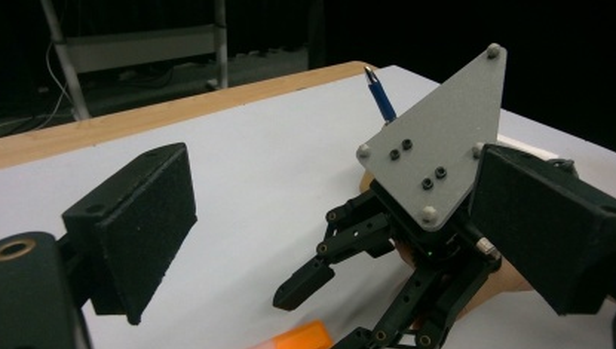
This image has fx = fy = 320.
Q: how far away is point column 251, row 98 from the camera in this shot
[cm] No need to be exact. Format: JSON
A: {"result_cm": 54}
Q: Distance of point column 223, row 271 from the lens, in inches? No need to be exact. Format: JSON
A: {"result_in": 10}
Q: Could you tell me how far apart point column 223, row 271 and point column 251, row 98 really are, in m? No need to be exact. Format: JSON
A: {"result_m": 0.35}
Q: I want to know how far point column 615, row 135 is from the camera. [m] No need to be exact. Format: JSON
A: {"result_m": 0.76}
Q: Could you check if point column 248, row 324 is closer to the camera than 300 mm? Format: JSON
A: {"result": true}
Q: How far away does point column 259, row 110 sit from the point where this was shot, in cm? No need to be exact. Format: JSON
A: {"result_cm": 47}
